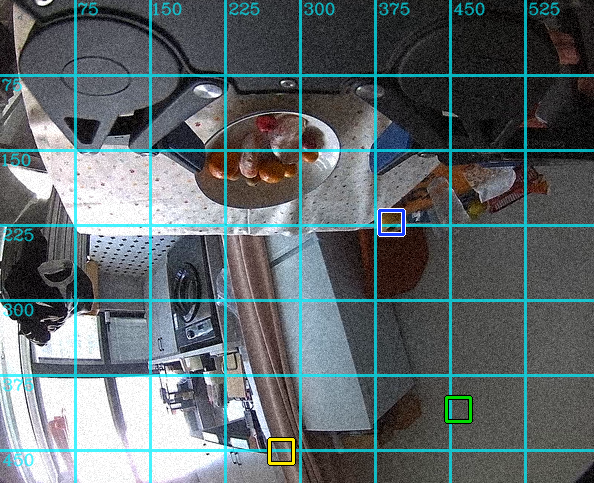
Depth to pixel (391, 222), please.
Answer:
About 26.2 inches from the camera.
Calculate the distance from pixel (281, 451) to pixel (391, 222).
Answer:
About 48.3 inches.
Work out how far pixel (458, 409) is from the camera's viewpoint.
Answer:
Estimated at 41.7 inches.
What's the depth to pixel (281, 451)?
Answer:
43.0 inches from the camera.
